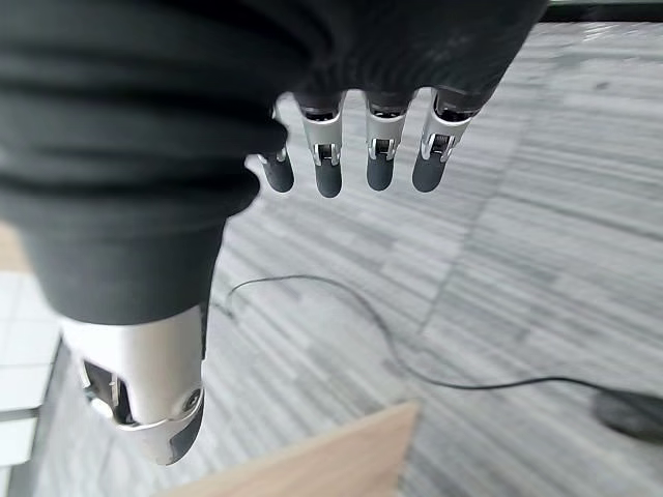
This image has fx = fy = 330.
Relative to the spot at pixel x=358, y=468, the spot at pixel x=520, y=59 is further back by eighteen centimetres.
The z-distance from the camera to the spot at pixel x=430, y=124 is fourteen centimetres.
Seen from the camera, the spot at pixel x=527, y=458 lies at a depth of fifty-eight centimetres.
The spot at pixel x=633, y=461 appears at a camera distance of fifty centimetres.
